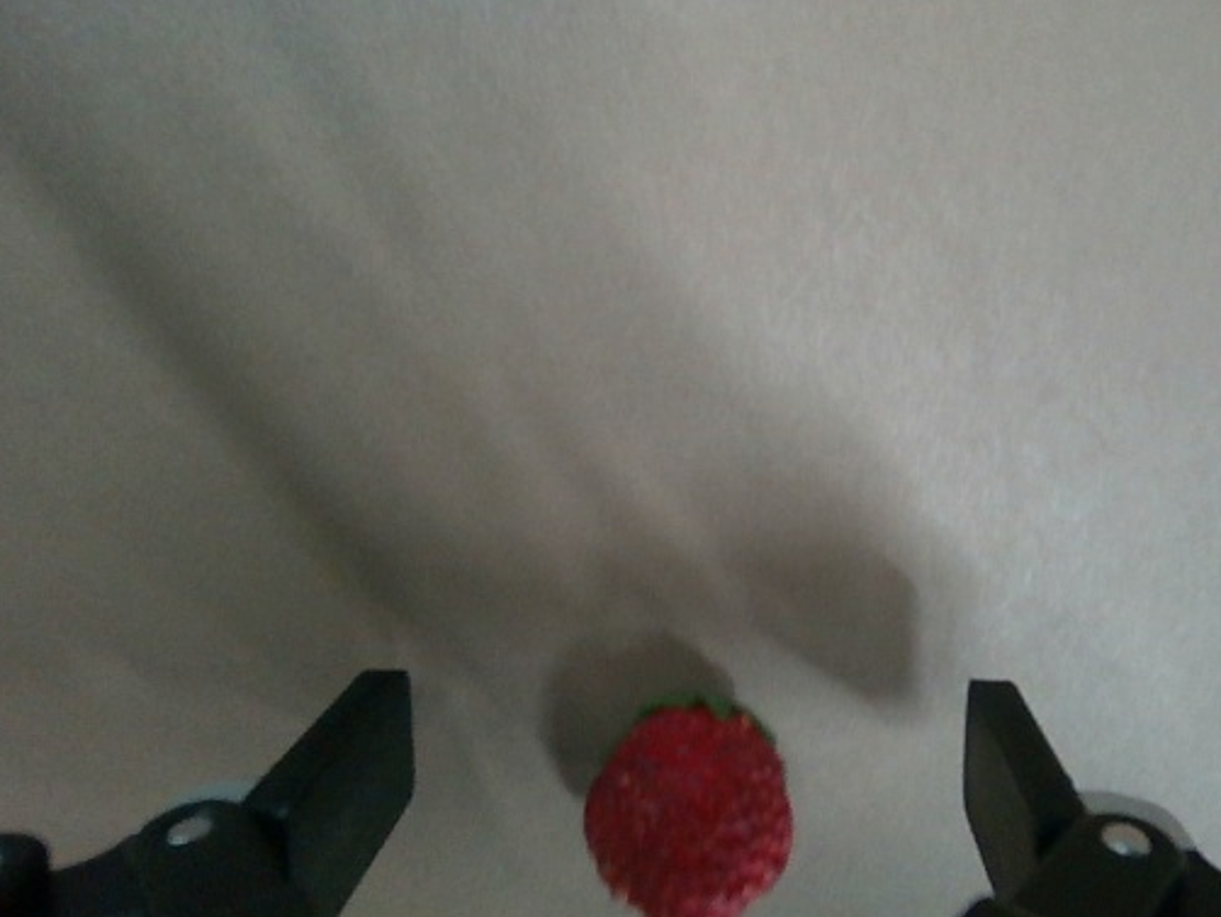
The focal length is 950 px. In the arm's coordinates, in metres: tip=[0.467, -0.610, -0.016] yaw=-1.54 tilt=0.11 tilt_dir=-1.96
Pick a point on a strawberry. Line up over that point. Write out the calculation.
Strawberry: pixel (684, 803)
Spot straight below the gripper: (690, 731)
Offset right in the image ≈ -0.002 m
Offset up in the image ≈ 0.002 m
Image right, in the arm's axes = (cos(yaw), sin(yaw)) = (cos(-1.54), sin(-1.54)) = (0.031, -1.000)
Image up, in the arm's axes = (-sin(yaw), cos(yaw)) = (1.000, 0.031)
Move = offset right × image right + offset up × image up = -0.002 × (0.031, -1.000) + 0.002 × (1.000, 0.031) = (0.002, 0.002) m
Goal = tip + move = (0.467, -0.610) + (0.002, 0.002) = (0.469, -0.608) m
Length of the move = √(0.002² + 0.002²) = 0.003 m
Lined up to begin with (within 0.02 m)? 0.003 < 0.02, so yes
